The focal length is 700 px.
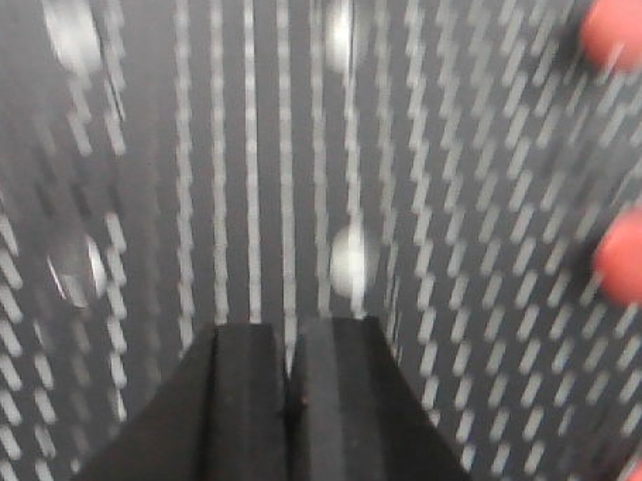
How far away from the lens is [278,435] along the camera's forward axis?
8.6 cm

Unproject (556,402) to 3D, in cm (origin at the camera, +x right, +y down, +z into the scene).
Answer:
(10.8, 7.4, 33.4)

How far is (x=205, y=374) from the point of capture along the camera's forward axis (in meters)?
0.097

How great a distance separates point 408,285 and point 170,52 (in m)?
0.157

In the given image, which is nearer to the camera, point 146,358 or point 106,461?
point 106,461

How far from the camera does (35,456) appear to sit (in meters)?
0.317

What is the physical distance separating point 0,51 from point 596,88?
0.280m

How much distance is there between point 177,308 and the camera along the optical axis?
322 mm

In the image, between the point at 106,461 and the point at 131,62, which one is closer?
the point at 106,461

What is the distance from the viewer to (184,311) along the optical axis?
0.322 m

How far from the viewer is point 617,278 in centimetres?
31.6

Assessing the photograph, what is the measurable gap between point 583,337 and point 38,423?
0.252 m

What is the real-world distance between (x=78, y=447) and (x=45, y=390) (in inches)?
1.18

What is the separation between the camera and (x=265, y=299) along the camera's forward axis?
324mm

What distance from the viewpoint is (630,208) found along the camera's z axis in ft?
1.075

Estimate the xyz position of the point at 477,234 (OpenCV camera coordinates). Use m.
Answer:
(0.071, -0.003, 0.322)

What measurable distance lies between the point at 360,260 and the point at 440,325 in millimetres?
47

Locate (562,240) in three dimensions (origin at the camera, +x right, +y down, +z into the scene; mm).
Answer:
(110, 0, 325)

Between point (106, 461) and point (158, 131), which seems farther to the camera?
point (158, 131)

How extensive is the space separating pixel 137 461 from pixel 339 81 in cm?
26.4

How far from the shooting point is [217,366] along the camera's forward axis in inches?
3.92
